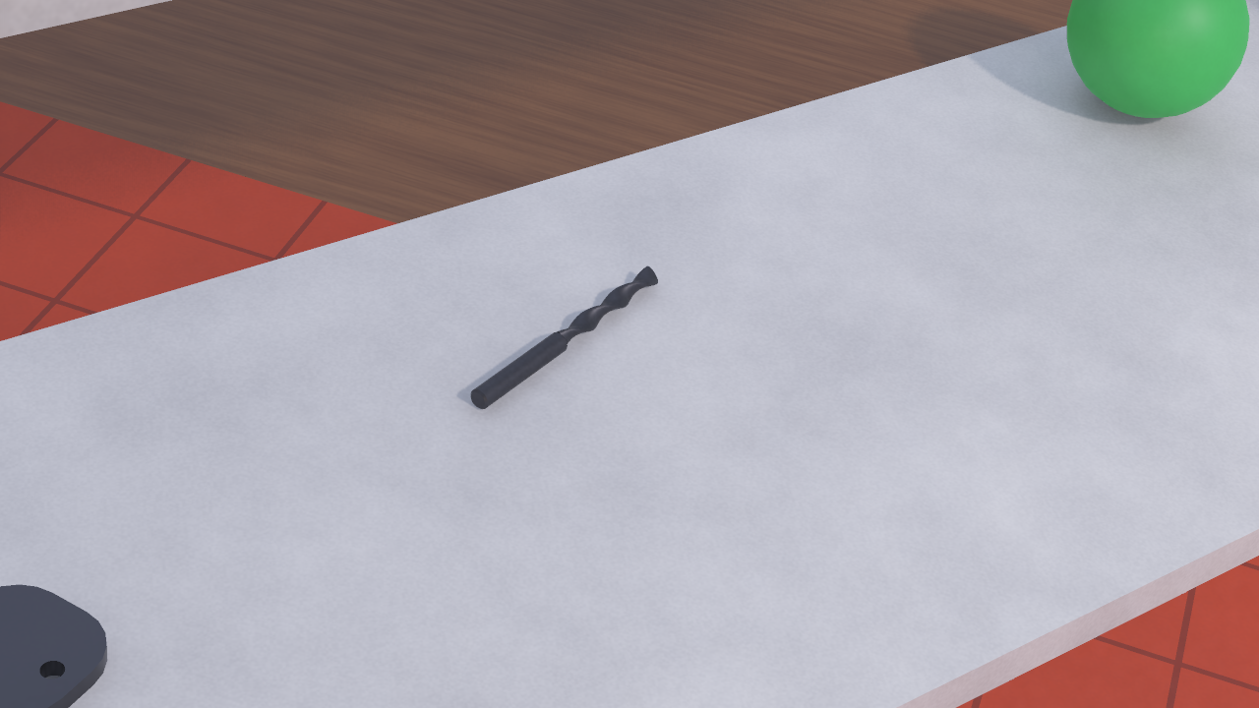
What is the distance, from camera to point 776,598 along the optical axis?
392mm

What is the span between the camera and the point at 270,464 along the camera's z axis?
40.3 cm

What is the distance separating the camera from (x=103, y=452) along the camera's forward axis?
1.312ft

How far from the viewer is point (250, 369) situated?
16.65 inches

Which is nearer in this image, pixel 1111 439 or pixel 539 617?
pixel 539 617

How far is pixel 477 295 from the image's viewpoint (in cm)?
45.0

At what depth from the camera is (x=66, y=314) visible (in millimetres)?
443

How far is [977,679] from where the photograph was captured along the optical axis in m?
0.39

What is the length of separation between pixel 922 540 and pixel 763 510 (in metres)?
0.03

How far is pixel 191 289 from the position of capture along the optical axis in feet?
1.44

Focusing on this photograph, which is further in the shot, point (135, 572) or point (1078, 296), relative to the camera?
point (1078, 296)

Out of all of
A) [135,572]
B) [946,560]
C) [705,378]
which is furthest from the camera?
[705,378]

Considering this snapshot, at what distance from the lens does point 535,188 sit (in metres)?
0.48

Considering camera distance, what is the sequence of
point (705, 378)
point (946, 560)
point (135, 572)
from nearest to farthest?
point (135, 572), point (946, 560), point (705, 378)

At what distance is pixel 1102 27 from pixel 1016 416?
4.74 inches

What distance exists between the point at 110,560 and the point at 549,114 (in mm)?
185

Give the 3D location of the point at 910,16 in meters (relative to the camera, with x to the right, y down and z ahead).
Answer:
(0.074, -0.089, 0.581)

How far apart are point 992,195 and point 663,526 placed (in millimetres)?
143

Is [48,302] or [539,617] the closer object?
[539,617]

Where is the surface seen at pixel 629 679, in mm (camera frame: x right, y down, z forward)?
(0, 55, 373)

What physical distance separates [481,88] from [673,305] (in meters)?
0.10

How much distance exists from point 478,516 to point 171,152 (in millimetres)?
140

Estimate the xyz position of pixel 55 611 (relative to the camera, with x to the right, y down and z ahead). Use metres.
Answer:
(-0.095, 0.043, 0.364)
